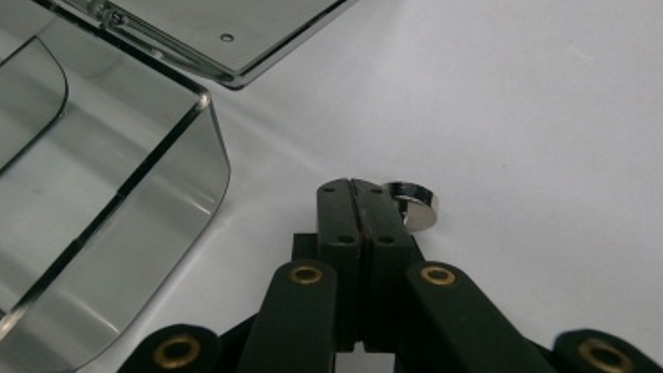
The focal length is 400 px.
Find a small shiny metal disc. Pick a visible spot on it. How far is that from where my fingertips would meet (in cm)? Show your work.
Where the fingertips would meet: pixel (345, 222), depth ≈ 11.2 cm
Small shiny metal disc: pixel (412, 205), depth ≈ 9.0 cm
Forward = object depth - fingertip depth = 9.0 - 11.2 = -2.2 cm
Right of the fingertips ≈ 1.3 cm
Down from the fingertips ≈ -0.5 cm
Straight-line distance = √(forward² + right² + down²) = √((-2.2)² + 1.3² + (-0.5)²) = 2.6 cm
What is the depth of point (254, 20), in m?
0.139
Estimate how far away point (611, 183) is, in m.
0.123
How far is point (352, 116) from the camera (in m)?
0.127
